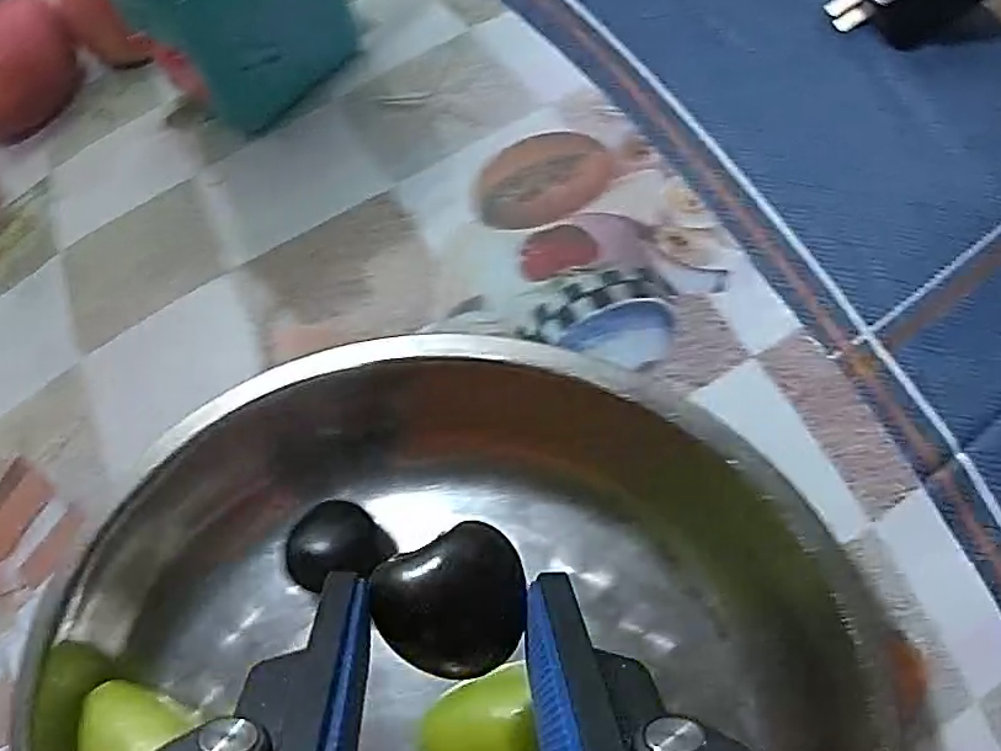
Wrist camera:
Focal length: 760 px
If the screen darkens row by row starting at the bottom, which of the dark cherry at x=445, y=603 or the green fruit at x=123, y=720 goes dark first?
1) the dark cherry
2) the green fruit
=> 2)
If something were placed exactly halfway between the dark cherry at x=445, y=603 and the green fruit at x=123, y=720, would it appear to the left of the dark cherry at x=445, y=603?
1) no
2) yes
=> 2)
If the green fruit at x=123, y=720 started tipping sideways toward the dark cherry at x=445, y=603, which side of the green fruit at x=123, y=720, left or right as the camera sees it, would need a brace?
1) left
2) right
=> 2)
